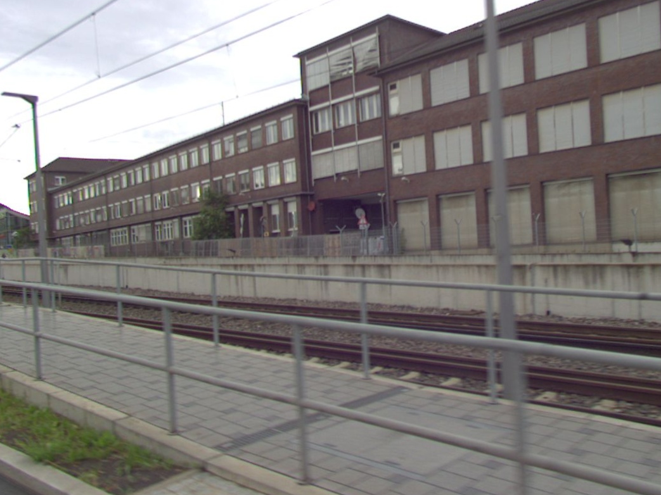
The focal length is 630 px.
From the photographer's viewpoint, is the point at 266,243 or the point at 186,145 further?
the point at 186,145

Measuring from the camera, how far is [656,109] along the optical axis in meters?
33.3

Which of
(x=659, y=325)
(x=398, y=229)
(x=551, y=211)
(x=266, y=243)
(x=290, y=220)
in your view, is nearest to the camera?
(x=659, y=325)

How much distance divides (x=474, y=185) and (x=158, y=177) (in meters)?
48.5

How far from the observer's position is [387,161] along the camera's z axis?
47745 millimetres

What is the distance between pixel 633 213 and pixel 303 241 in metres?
24.6

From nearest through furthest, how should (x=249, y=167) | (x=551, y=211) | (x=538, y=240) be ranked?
(x=538, y=240) → (x=551, y=211) → (x=249, y=167)

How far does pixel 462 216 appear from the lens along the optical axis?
4313 centimetres

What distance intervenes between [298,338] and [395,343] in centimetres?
227

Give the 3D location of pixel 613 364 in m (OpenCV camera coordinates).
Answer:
(3.84, 1.55, 8.46)

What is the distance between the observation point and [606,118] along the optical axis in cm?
3530

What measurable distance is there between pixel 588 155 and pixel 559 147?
195cm

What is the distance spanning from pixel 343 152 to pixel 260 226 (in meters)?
13.9

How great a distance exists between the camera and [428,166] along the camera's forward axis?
147 ft

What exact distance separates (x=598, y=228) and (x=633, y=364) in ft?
97.5

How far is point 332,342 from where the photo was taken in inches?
459

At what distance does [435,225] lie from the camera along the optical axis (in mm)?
44578

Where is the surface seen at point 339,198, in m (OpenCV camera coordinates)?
(0.81, -4.01, 53.50)

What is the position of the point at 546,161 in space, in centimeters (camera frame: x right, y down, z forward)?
(1313, -504, 3792)

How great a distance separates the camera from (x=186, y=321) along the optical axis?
16.2 metres

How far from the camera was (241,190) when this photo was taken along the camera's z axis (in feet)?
210

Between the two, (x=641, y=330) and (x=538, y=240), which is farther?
(x=538, y=240)

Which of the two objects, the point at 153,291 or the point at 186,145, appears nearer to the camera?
the point at 153,291
